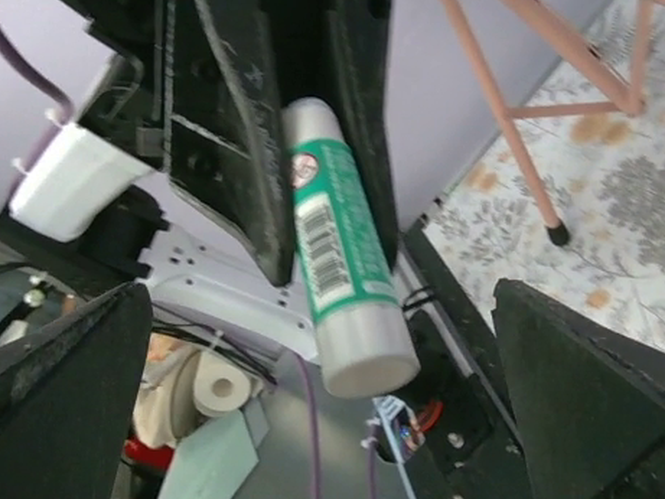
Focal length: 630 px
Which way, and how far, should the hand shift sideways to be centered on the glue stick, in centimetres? 0.5 to the right
